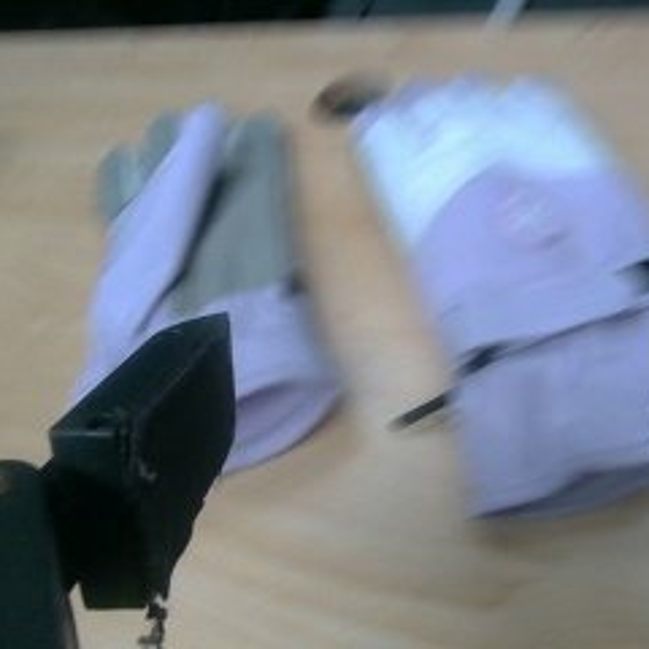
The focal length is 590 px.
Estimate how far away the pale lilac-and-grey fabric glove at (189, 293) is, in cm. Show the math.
Real span ~ 9.8 cm
Opposite edges: (91, 316), (294, 270)
Span in the image = sqrt((294 - 91)**2 + (316 - 270)**2) = 208 px
Distance from the camera = focal length * real span / span in the image = 590 * 9.8 / 208 = 27.8 cm
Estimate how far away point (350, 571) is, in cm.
21.3
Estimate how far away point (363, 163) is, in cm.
34.1
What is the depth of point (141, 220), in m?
0.29
